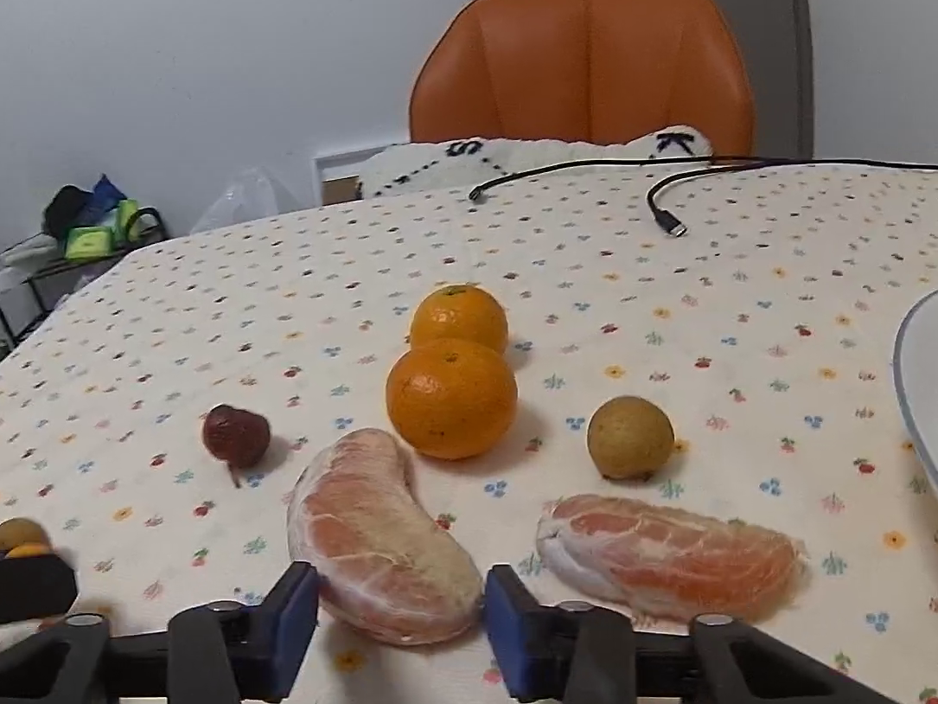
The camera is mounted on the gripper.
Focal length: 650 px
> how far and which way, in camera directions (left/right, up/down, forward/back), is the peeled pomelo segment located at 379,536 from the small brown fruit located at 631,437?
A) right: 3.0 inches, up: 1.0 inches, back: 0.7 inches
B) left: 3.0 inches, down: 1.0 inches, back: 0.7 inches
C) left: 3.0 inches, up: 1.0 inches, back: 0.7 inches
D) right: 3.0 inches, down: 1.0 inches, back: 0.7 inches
B
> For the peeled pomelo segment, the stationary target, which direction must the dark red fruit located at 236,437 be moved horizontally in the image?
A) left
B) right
B
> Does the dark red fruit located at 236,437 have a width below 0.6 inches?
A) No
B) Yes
A
